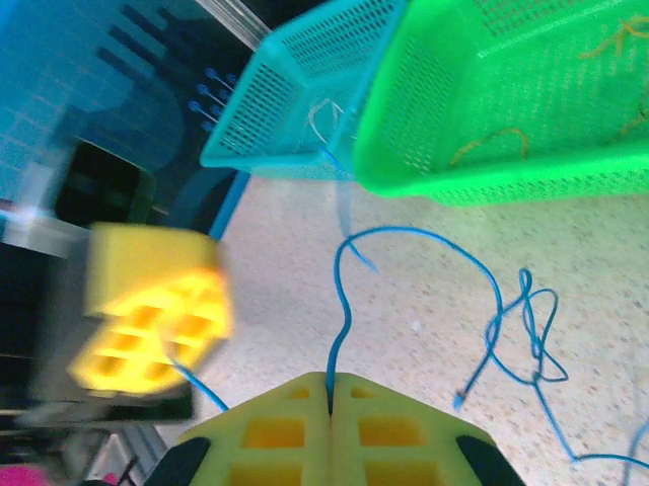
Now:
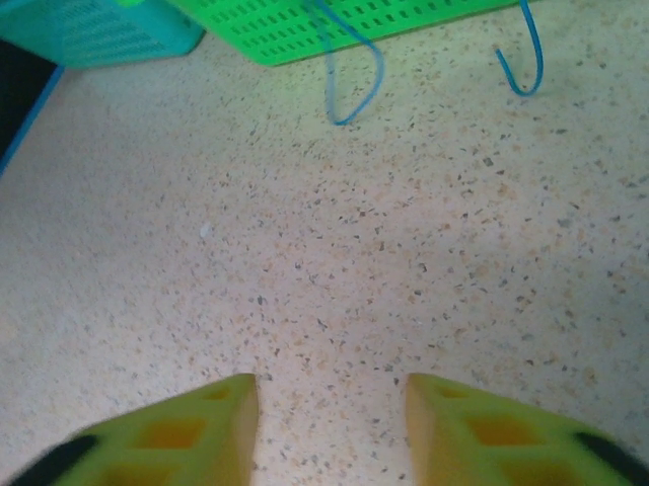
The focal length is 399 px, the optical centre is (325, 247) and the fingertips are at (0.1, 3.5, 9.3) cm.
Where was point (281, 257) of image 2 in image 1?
[483, 352]
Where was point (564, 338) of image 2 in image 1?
out of view
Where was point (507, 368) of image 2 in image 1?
out of view
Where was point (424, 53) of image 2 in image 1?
[578, 214]
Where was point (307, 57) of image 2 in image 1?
[480, 202]
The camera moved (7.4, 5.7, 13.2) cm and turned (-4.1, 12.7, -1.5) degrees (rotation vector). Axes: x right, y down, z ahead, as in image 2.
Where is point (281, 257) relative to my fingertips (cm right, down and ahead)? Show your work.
Match in image 1: (483, 352)
Lens distortion: small
Corrected for the turn = (483, 352) rotated by (4.1, -12.7, 1.5) degrees = (384, 319)
Disparity in x = 384 - 281 = 103 px
Pixels from centre = 384 - 325 = 59 px
Depth = (focal length × move right - pixels from centre × move ahead) / disparity = (399 × 7.4 - 59 × 13.2) / 103 = (2952.6 - 778.8) / 103 = 2173.8 / 103 = 21.1 cm
Right of the camera = (x - centre x) × depth / focal length = (281 - 325) × 21.1 / 399 = -2.3 cm
Down from the camera = (y - centre y) × depth / focal length = (257 - 247) × 21.1 / 399 = 0.5 cm
From the fingertips = (right, down, depth) - fingertips = (-2.3, 0.5, 21.1) - (0.1, 3.5, 9.3) = (-2.4, -3.0, 11.8) cm
Would the fingertips close on that exact spot? no
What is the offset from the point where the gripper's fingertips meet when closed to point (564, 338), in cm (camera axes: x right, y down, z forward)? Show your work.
Match in image 1: out of view, so can't triangulate
Estimated depth ≈ 12.7 cm
Right of the camera = (x - centre x) × depth / focal length = (564 - 325) × 12.7 / 399 = 7.6 cm
Down from the camera = (y - centre y) × depth / focal length = (338 - 247) × 12.7 / 399 = 2.9 cm
From the fingertips = (right, down, depth) - fingertips = (7.6, 2.9, 12.7) - (0.1, 3.5, 9.3) = (7.5, -0.6, 3.4) cm
Would the fingertips close on that exact spot? no
